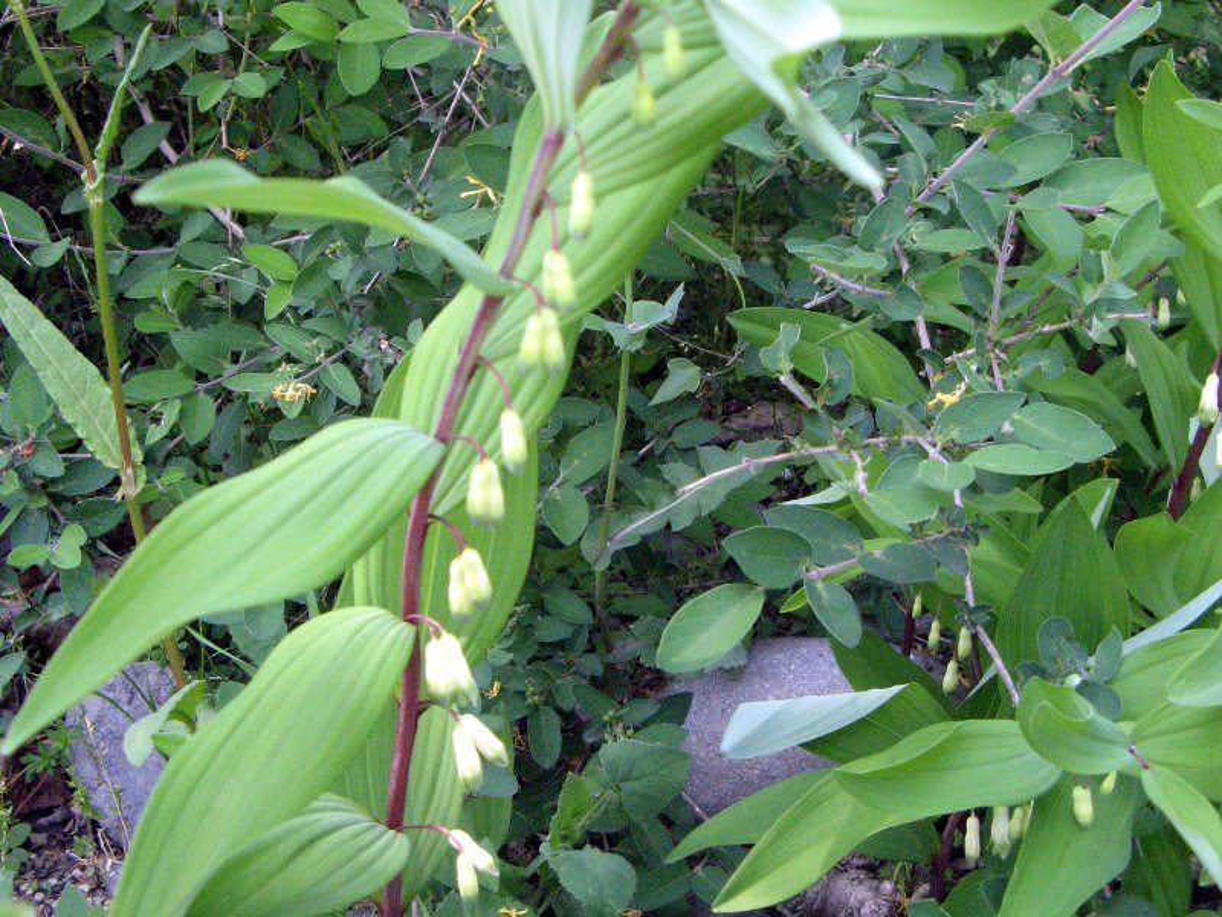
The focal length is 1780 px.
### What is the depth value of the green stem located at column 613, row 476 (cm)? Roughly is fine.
roughly 93 centimeters

